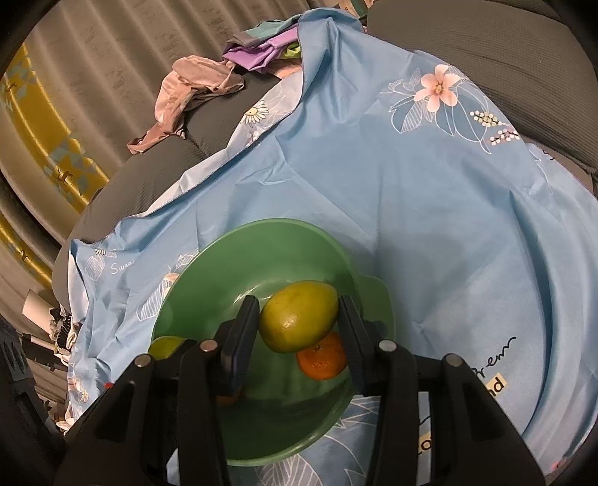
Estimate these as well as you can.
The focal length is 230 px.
the green bowl at 176,299 depth	22 centimetres
camera range to the orange at 321,357	15 centimetres
depth at the spot at pixel 374,414	13 centimetres
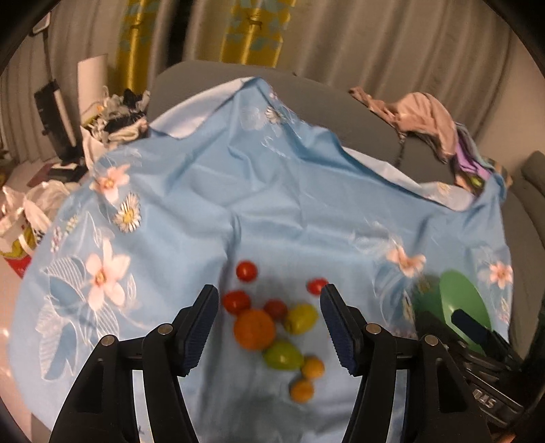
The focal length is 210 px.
the blue cloth at 273,204 depth	34 centimetres
camera range to the spot at pixel 193,246	26 centimetres
depth at the spot at pixel 170,110	45 centimetres
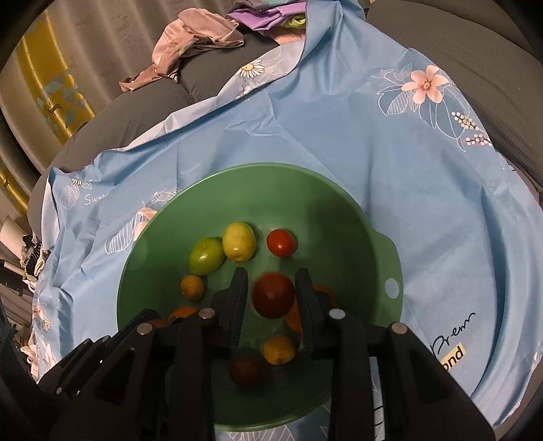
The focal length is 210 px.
the small red tomato at 280,243 depth	19 centimetres
camera range to the round green plastic bowl at 339,210	14 centimetres
depth at the spot at pixel 192,301	19 centimetres
